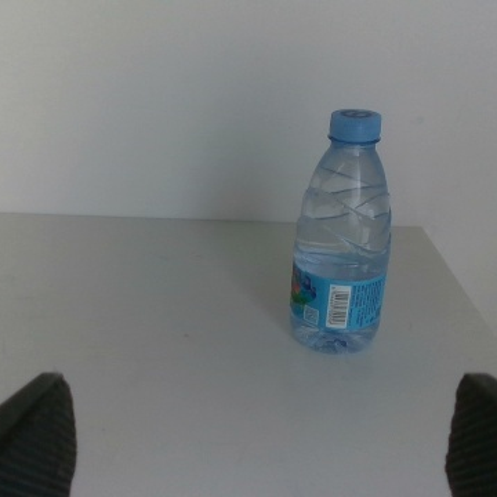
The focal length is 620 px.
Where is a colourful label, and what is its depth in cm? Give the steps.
Location: (336, 304)
Edges: (292, 295), (380, 306)
Size in the image = √((380 - 292)² + (306 - 295)²) = 89 px
Actual size ≈ 6.1 cm
Distance from the camera = focal length × actual size / size in the image = 620 × 6.1 / 89 = 42.5 cm
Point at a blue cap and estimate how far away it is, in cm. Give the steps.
Location: (354, 126)
Edges: (330, 126), (380, 126)
Size in the image = 380 - 330 = 50 px
Actual size ≈ 3.0 cm
Distance from the camera = focal length × actual size / size in the image = 620 × 3.0 / 50 = 37.2 cm
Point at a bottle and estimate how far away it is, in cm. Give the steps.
Location: (341, 239)
Edges: (333, 353), (353, 109)
Size in the image = √((353 - 333)² + (353 - 109)²) = 245 px
Actual size ≈ 16.8 cm
Distance from the camera = focal length × actual size / size in the image = 620 × 16.8 / 245 = 42.5 cm
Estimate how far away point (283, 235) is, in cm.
64.8
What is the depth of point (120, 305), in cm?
50.2
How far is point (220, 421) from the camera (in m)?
0.382
